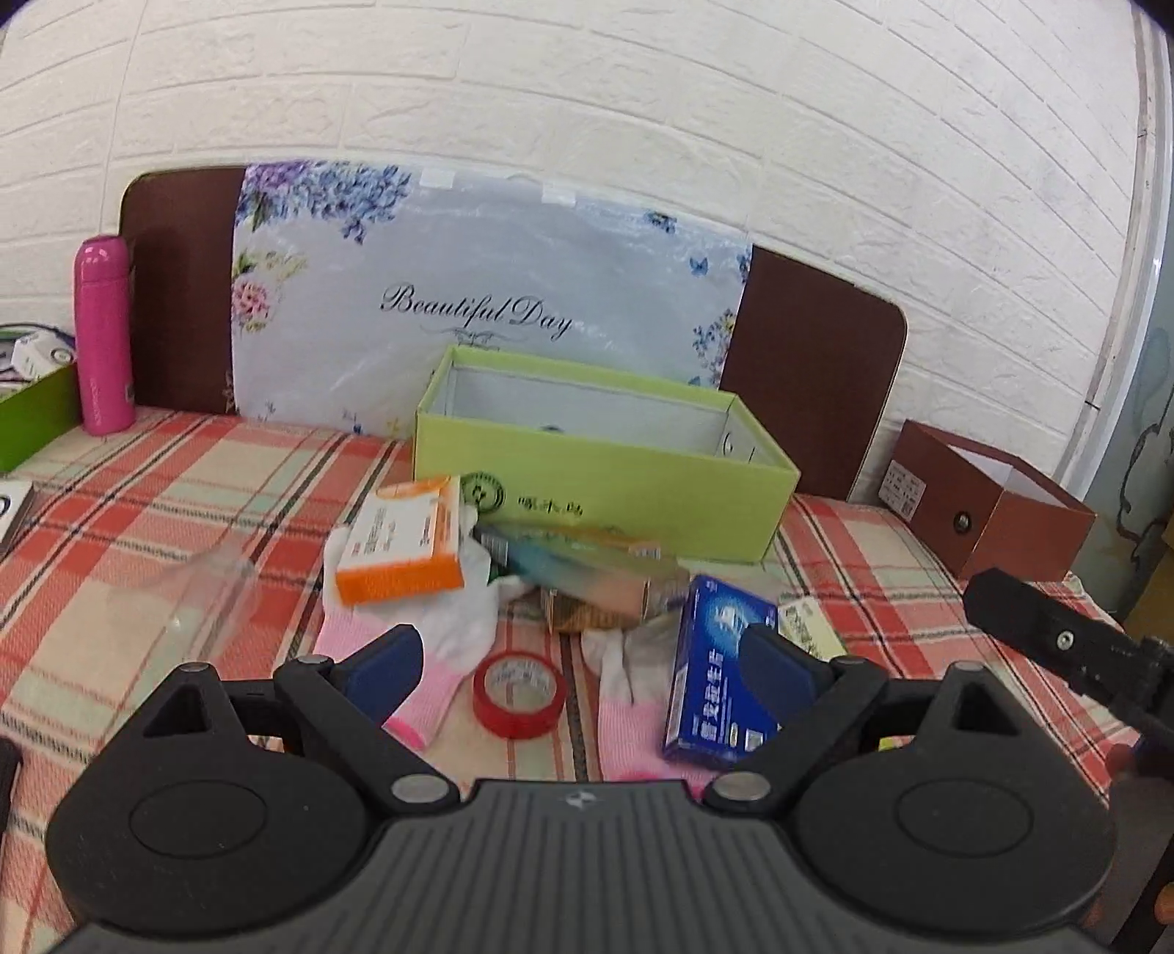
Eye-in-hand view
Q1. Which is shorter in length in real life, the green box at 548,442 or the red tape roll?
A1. red tape roll

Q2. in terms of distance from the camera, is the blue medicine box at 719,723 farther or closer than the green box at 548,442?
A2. closer

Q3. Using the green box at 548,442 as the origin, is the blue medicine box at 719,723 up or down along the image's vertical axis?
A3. down

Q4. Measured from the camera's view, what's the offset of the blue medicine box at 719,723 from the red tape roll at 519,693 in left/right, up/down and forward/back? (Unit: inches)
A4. right 3.7, down 0.4 and back 0.7

